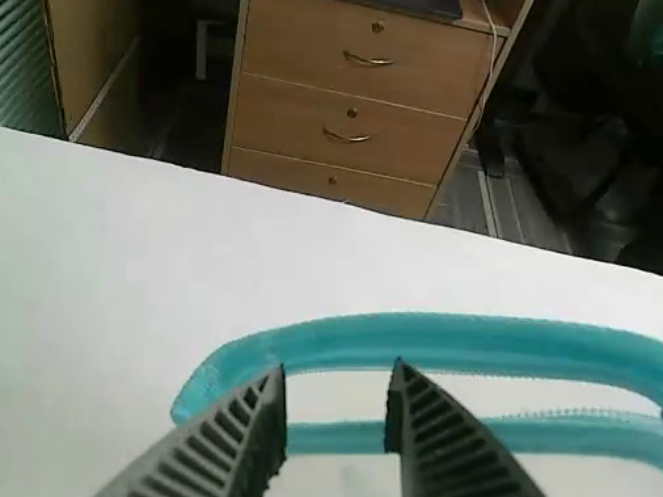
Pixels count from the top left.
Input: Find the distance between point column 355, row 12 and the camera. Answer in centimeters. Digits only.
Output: 123.6
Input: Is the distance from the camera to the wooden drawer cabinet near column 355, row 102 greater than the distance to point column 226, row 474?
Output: yes
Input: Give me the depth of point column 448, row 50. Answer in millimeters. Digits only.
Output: 1292
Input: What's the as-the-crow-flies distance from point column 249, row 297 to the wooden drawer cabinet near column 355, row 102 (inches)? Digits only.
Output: 40.3
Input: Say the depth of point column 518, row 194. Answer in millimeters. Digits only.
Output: 2095
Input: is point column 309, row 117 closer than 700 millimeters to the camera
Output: no
